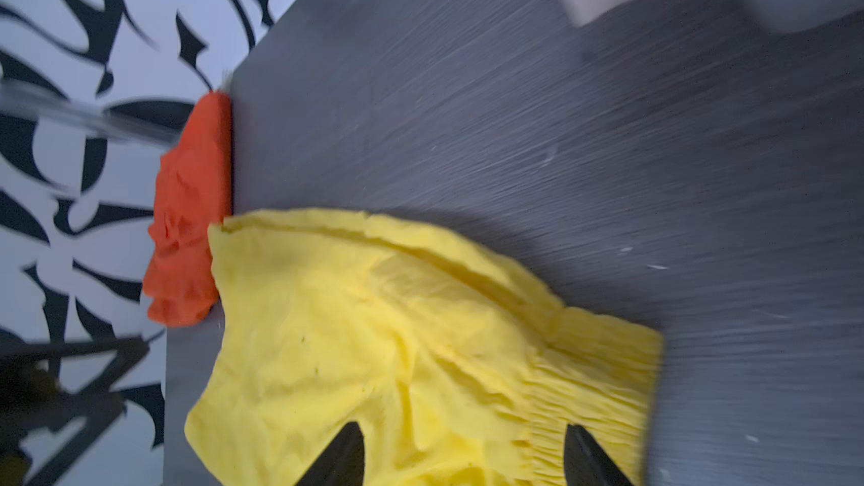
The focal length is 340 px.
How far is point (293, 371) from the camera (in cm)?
35.6
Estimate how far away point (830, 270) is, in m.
0.142
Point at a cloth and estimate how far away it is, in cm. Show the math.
Location: (192, 199)
Endpoints: (174, 326), (208, 93)
Apparent size = sqrt((208 - 174)**2 + (326 - 93)**2) = 235 px
Actual size ~ 34.9 cm
Depth = focal length * actual size / apparent size = 340 * 34.9 / 235 = 50.5 cm
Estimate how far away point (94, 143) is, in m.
0.650
